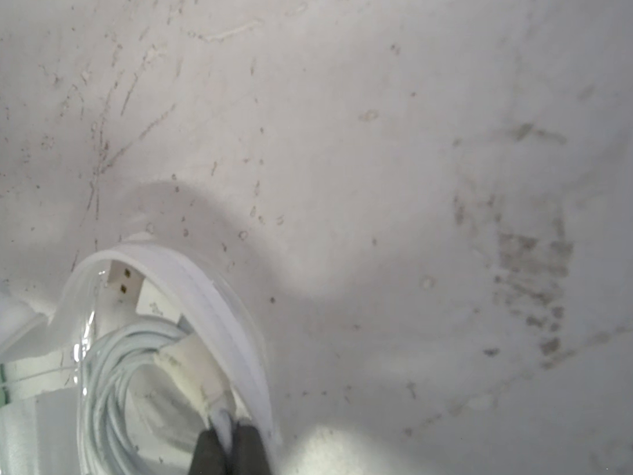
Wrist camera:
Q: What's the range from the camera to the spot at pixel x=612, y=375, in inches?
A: 3.7
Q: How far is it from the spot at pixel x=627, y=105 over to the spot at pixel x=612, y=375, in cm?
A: 4.8
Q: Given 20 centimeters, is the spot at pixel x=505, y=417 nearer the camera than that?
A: yes
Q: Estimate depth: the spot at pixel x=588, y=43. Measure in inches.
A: 3.5
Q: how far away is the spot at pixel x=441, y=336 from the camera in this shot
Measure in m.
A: 0.101
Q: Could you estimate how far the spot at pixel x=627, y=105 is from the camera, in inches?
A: 3.5
